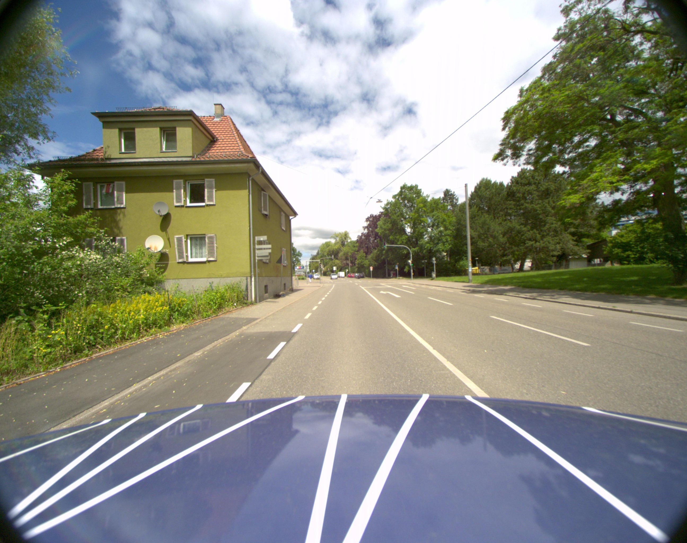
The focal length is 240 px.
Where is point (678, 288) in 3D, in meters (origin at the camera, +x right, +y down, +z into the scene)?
(14.98, 0.62, 10.81)

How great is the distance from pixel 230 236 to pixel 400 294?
36.7 feet

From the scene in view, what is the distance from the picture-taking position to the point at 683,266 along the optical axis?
10720 mm

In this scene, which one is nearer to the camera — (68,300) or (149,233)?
(68,300)

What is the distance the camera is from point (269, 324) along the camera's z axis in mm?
8174

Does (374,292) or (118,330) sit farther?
(374,292)

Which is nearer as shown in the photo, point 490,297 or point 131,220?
point 131,220

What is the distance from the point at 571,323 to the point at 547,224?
34.5m

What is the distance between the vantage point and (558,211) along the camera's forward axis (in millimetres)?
11888

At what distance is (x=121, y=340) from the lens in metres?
5.42

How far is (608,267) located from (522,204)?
20.8 m

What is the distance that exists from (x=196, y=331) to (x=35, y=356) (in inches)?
132

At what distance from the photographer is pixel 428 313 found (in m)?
9.19

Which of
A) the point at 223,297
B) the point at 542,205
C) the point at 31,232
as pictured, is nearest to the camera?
the point at 31,232

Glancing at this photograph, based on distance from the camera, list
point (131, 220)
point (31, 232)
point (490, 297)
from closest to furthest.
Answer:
1. point (31, 232)
2. point (131, 220)
3. point (490, 297)

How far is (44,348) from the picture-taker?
4.26m

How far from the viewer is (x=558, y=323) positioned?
23.7 ft

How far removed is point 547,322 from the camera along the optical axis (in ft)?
24.1

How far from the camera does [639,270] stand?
18672mm

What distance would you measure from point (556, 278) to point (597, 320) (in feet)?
52.2

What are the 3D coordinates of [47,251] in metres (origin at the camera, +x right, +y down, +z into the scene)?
(-6.04, -0.47, 4.89)

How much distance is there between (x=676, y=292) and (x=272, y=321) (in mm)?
16674

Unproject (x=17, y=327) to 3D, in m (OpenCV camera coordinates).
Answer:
(-6.59, 1.06, 4.85)
